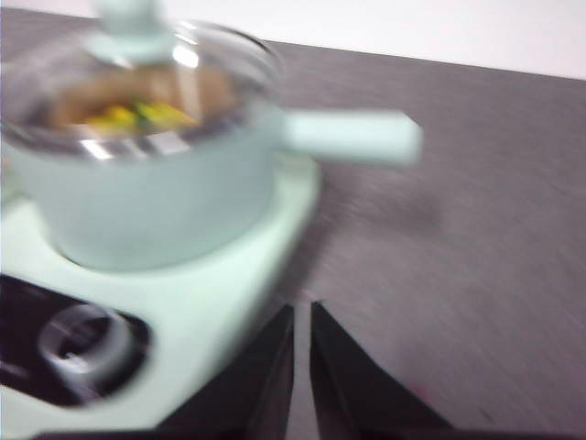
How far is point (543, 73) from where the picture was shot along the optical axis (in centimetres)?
58.5

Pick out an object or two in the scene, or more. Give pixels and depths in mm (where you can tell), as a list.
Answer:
- pumpkin (138,115): 264 mm
- glass lid (206,55)
- steamer (157,196): 204 mm

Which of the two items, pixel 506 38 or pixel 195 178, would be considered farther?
pixel 506 38

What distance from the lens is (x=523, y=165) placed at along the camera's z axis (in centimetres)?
41.9

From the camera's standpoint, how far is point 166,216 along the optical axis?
0.700 ft

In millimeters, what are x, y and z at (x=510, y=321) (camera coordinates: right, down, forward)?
(141, 69, 280)

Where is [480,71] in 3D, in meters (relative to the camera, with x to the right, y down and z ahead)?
(0.259, -0.213, 0.599)

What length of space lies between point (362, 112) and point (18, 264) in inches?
15.38

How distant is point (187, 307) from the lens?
0.719 ft

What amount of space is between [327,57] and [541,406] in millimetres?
545

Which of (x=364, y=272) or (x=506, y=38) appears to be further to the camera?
(x=506, y=38)

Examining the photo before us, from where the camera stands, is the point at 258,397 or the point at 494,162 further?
the point at 494,162

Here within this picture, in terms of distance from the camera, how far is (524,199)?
37.8cm

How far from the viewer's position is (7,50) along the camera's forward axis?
665 mm

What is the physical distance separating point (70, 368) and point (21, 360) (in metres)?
0.041

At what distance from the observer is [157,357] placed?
0.197 m

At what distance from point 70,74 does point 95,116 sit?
30 mm

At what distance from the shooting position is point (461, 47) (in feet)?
1.970
